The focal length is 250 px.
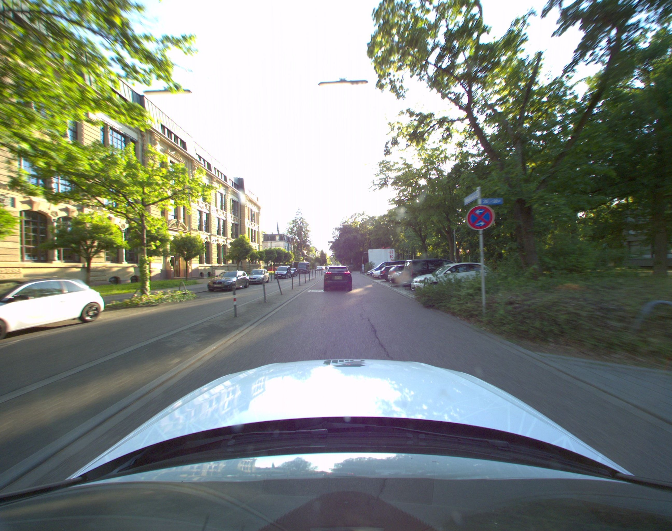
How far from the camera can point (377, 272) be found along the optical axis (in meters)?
27.7

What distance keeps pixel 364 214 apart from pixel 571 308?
74.0m

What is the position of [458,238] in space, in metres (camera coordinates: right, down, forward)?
(17.27, -3.68, 36.89)

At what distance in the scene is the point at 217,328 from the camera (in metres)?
6.20

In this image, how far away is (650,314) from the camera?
407cm

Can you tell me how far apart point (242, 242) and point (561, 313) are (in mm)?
36674

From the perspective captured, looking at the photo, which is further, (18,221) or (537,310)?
(18,221)

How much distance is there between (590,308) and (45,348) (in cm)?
1091

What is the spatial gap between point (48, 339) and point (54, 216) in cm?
1918

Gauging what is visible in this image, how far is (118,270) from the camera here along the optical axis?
23309mm

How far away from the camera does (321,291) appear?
1497 cm

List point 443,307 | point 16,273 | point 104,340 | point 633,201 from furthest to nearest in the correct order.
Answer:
point 16,273, point 633,201, point 443,307, point 104,340

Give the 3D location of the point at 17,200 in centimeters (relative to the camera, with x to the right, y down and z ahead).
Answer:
(-2084, -406, 1620)

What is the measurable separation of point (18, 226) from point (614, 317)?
66.5 feet

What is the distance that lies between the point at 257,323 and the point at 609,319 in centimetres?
734

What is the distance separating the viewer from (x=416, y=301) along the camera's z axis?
10.6 meters

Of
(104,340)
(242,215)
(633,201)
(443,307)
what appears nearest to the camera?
(104,340)

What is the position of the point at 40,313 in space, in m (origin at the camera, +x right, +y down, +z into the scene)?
(-7.88, 1.28, 6.60)

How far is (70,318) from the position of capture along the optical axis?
736 cm

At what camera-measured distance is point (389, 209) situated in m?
21.0

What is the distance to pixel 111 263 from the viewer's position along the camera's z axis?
23084mm

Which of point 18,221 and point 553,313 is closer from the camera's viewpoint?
point 553,313

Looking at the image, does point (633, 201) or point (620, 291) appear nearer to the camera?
point (620, 291)
